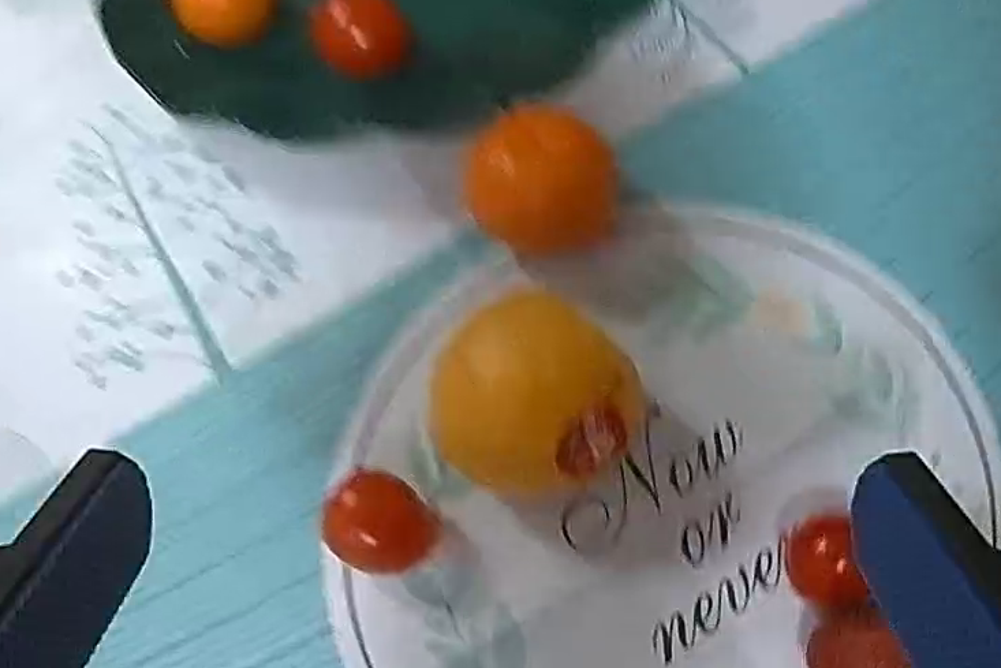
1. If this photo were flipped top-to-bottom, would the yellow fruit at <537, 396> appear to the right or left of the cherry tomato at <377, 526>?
Right.
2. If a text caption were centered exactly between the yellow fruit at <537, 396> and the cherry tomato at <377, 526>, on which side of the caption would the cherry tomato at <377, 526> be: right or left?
Left.
